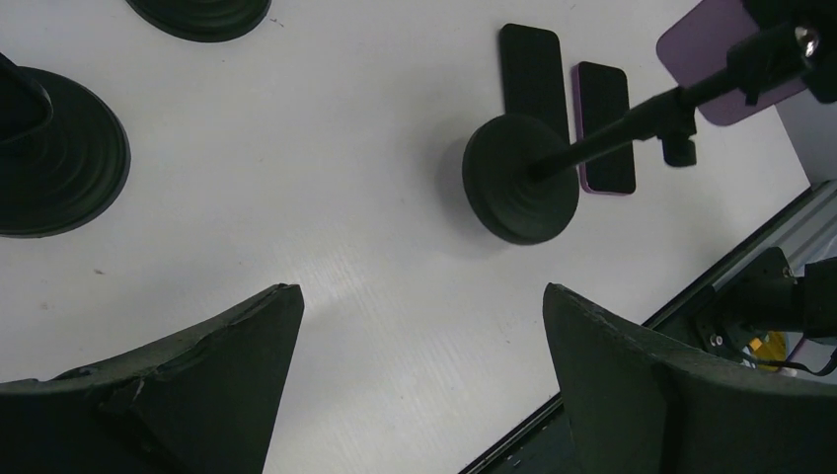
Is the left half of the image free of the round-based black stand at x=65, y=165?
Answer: no
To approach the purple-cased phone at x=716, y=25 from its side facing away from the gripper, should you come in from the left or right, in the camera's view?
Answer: right
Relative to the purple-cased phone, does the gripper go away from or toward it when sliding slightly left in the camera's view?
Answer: away from
